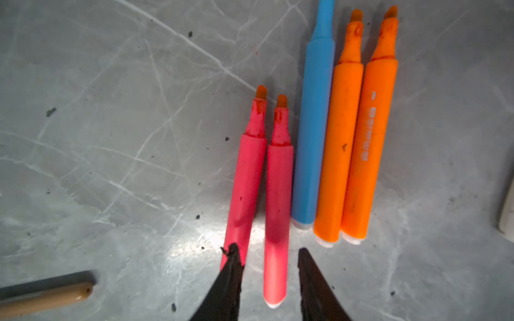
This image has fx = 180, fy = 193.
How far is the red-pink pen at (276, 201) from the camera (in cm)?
10.1
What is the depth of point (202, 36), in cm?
10.1
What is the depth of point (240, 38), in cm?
10.1
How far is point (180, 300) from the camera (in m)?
0.128
